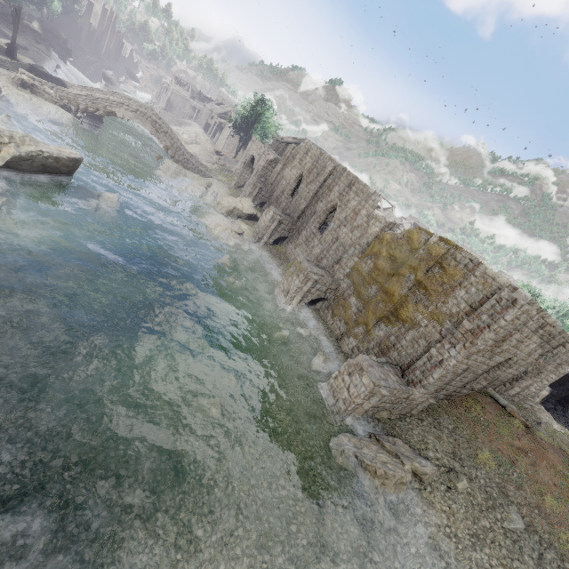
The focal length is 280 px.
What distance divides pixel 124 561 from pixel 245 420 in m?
5.79

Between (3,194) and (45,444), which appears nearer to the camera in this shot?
(45,444)

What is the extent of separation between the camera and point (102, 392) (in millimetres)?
10211

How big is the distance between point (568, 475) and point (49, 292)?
27.4 meters

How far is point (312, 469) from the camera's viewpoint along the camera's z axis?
1159 cm

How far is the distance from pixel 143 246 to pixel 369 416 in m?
17.9

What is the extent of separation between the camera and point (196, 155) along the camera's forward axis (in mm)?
44250

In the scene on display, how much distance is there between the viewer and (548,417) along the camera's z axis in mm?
23516

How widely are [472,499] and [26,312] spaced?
20.9m

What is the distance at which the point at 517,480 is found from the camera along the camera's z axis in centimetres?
1456

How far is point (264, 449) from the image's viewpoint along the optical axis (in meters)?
11.5

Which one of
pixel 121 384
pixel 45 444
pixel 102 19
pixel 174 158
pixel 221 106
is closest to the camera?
pixel 45 444

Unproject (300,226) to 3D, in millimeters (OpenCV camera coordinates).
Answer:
(1570, -5875, 28703)

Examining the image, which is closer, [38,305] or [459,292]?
[38,305]

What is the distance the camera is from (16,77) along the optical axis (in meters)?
24.9

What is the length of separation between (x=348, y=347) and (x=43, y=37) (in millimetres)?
77937

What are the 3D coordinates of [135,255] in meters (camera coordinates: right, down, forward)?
(-9.60, -1.86, 18.34)

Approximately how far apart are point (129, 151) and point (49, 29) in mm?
44007

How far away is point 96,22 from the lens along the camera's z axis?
77875 mm

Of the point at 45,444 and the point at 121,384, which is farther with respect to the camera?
the point at 121,384

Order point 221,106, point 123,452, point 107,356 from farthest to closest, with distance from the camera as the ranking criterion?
point 221,106 → point 107,356 → point 123,452

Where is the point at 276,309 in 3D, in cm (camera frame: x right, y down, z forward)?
(-62, 186, 2088)

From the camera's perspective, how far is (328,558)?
927 cm
